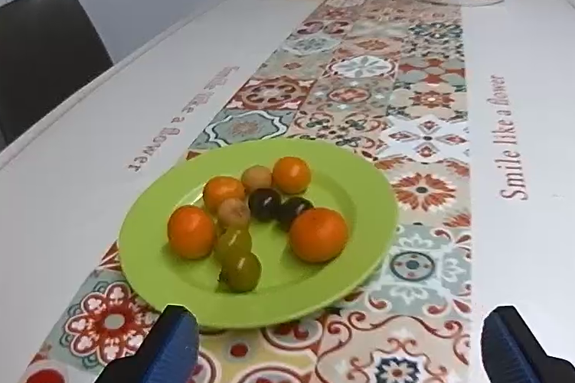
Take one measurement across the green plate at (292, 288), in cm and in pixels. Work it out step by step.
Actual span ≈ 21.4 cm
Edges: (121, 260), (397, 205)
Apparent span = sqrt((397 - 121)^2 + (260 - 205)^2) = 281 px
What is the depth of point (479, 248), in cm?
34.5
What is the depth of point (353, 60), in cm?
66.7
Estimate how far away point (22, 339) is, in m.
0.283
